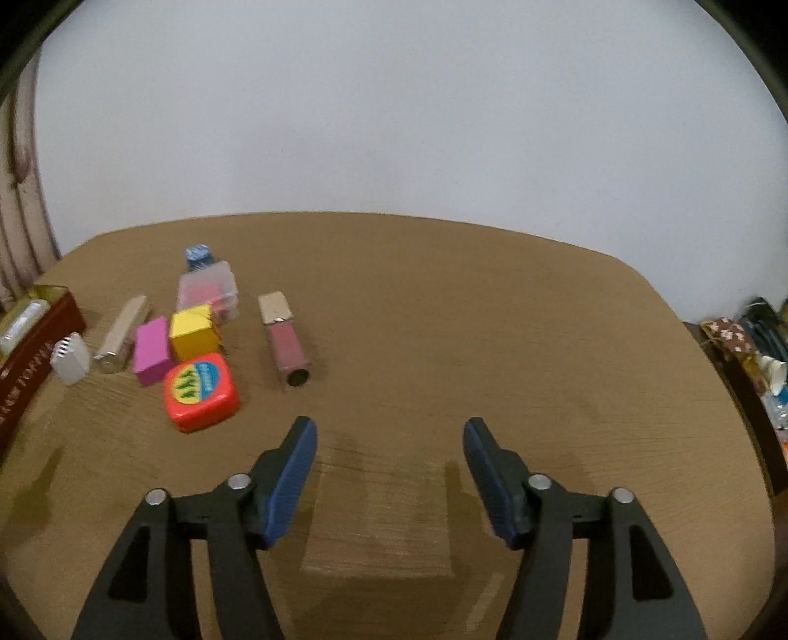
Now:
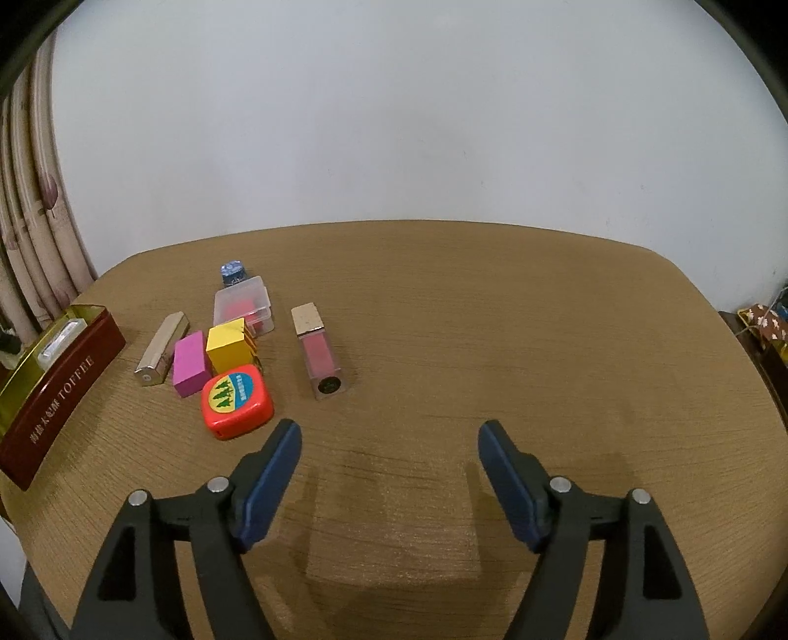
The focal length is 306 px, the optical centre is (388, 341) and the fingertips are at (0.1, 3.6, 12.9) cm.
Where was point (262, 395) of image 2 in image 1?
[228, 386]
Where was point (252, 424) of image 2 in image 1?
[217, 416]
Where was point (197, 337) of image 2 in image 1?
[160, 323]
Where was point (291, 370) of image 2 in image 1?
[257, 361]
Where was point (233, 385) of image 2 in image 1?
[198, 375]
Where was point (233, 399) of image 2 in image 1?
[198, 389]
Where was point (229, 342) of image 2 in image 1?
[194, 329]
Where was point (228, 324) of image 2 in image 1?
[193, 310]
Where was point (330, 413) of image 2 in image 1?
[298, 406]
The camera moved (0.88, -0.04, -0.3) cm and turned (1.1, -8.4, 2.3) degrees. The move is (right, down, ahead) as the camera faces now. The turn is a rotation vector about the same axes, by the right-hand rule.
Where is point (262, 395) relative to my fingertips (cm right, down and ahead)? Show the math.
Match in image 1: (228, 386)
Lens distortion: too large to triangulate
Depth ≈ 16.9 cm
Right of the camera ≈ -7.5 cm
Down from the camera ≈ 3.2 cm
From the fingertips = (right, down, depth) - fingertips = (-7.5, 3.2, 16.9) - (0.1, 3.6, 12.9) = (-7.6, -0.4, 4.0) cm
Would closing now pinch that exact spot? no
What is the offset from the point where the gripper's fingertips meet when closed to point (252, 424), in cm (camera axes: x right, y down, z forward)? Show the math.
Match in image 1: (217, 416)
Lens distortion: too large to triangulate
Depth ≈ 16.6 cm
Right of the camera ≈ -8.2 cm
Down from the camera ≈ 5.0 cm
From the fingertips = (right, down, depth) - fingertips = (-8.2, 5.0, 16.6) - (0.1, 3.6, 12.9) = (-8.3, 1.4, 3.7) cm
Would closing now pinch that exact spot? no
